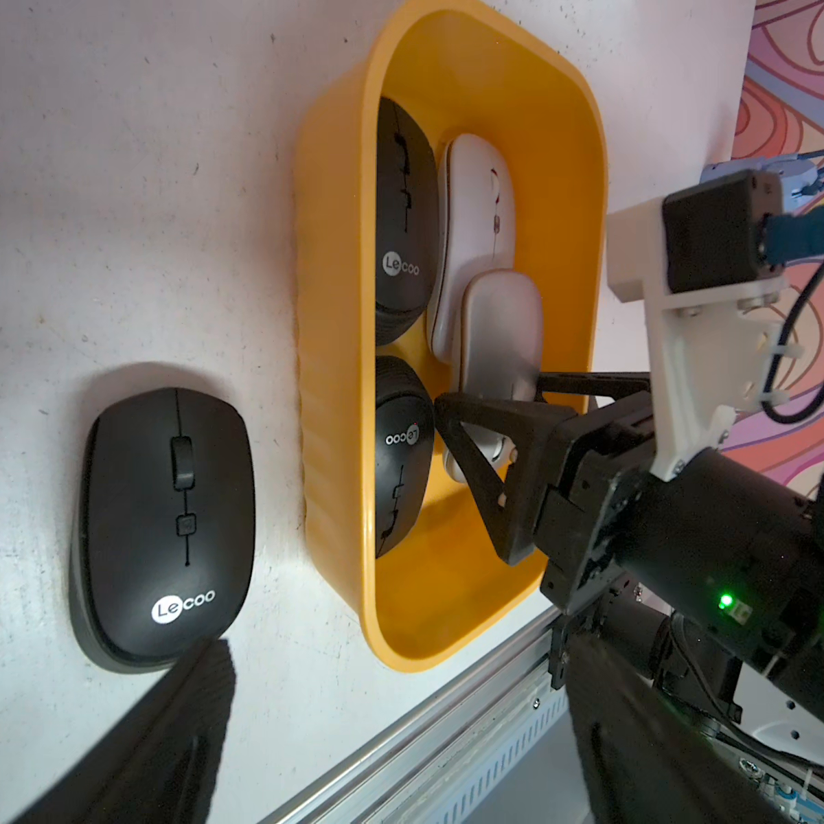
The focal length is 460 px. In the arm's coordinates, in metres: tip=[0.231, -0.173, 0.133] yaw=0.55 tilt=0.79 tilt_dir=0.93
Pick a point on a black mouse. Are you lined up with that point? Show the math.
Black mouse: pixel (167, 499)
Spot straight below the gripper: (213, 517)
Gap right in the picture ≈ -0.013 m
Gap up in the picture ≈ 0.009 m
Picture right, in the arm's axes = (cos(yaw), sin(yaw)) = (cos(0.55), sin(0.55)) = (0.853, 0.523)
Picture up, in the arm's axes = (-sin(yaw), cos(yaw)) = (-0.523, 0.853)
Move = gap right × picture right + gap up × picture up = -0.013 × (0.853, 0.523) + 0.009 × (-0.523, 0.853) = (-0.016, 0.001) m
Goal = tip + move = (0.231, -0.173) + (-0.016, 0.001) = (0.215, -0.172) m
Distance to move = √((-0.016)² + 0.001²) = 0.016 m
Lined up (within 0.02 m)? 0.016 < 0.02, so yes
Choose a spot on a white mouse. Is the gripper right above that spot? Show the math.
White mouse: pixel (474, 178)
Spot straight below the gripper: (213, 517)
Gap right in the picture ≈ 0.139 m
Gap up in the picture ≈ 0.126 m
Picture right, in the arm's axes = (cos(yaw), sin(yaw)) = (cos(0.55), sin(0.55)) = (0.853, 0.523)
Picture up, in the arm's axes = (-sin(yaw), cos(yaw)) = (-0.523, 0.853)
Move = gap right × picture right + gap up × picture up = 0.139 × (0.853, 0.523) + 0.126 × (-0.523, 0.853) = (0.053, 0.180) m
Goal = tip + move = (0.231, -0.173) + (0.053, 0.180) = (0.284, 0.007) m
Distance to move = √(0.053² + 0.180²) = 0.188 m
Lined up (within 0.02 m)? 0.188 ≥ 0.02, so no
